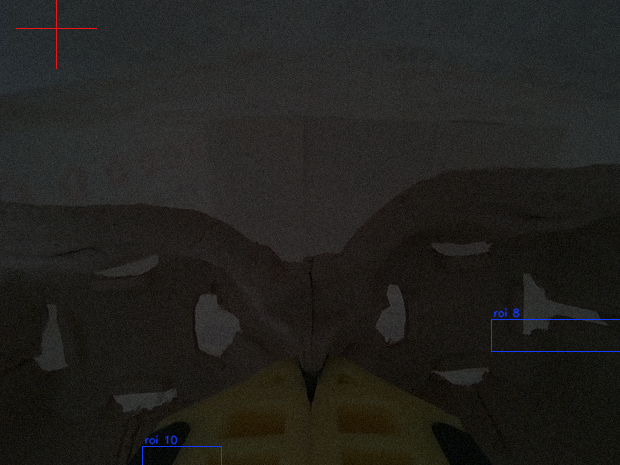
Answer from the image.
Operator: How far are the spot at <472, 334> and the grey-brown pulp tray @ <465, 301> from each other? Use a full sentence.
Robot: Measured point to point, the spot at <472, 334> and the grey-brown pulp tray @ <465, 301> are 1.1 centimeters apart.
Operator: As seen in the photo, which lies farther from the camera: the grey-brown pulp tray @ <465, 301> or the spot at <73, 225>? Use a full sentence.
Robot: Of the grey-brown pulp tray @ <465, 301> and the spot at <73, 225>, the more distant from the viewpoint is the grey-brown pulp tray @ <465, 301>.
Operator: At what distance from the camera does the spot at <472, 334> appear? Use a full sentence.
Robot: The picture puts the spot at <472, 334> at a depth of 11.7 centimeters.
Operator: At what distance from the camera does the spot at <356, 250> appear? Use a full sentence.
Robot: The scene depth at the spot at <356, 250> is 8.6 centimeters.
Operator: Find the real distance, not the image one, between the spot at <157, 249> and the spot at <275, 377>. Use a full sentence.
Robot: Measured point to point, the spot at <157, 249> and the spot at <275, 377> are 4.0 centimeters apart.
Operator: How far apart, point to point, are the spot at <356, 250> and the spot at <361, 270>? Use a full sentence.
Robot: The spot at <356, 250> and the spot at <361, 270> sit about 0.6 centimeters from each other.
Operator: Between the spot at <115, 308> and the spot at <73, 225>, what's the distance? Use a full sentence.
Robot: The distance of the spot at <115, 308> from the spot at <73, 225> is about 3.7 centimeters.
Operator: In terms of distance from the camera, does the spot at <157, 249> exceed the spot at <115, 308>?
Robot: No
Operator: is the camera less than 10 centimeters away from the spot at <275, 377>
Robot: Yes
